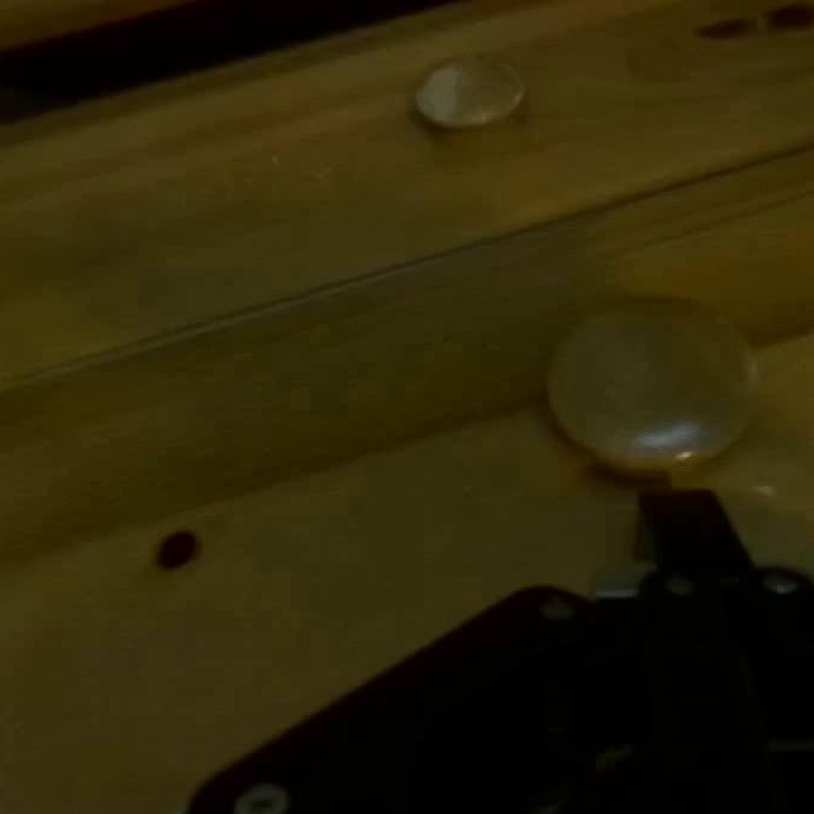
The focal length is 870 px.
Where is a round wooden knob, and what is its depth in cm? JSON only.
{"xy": [468, 97], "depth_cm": 37.1}
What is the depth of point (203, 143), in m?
0.381
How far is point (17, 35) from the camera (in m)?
0.408
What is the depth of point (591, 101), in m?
0.372
